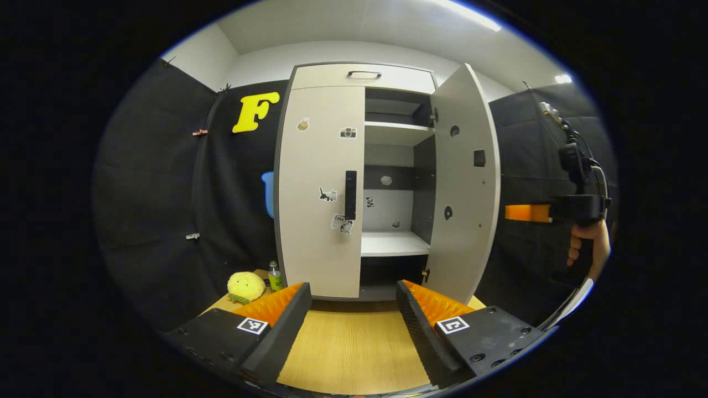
1. Distance to the spot at [461, 226] exceeds distance to the spot at [245, 316] by how much?
(A) 2 inches (B) 3 inches (C) 12 inches (D) 6 inches
(C)
2. Distance to the pale grey shoe cabinet at [362, 77] exceeds distance to the spot at [420, 318] by how much?
(A) 153 inches (B) 33 inches (C) 71 inches (D) 15 inches
(D)
3. Distance to the black vertical handle at [350, 194] exceeds distance to the spot at [495, 166] by how much?
(A) 18 inches (B) 76 inches (C) 9 inches (D) 37 inches
(C)
4. what is distance of the yellow plush toy at [246, 286] to the camera
(A) 49 inches (B) 100 inches (C) 23 inches
(C)
5. Given the spot at [478, 116] and the green bottle at [275, 276], return the one farther from the camera.
(A) the green bottle at [275, 276] (B) the spot at [478, 116]
(A)
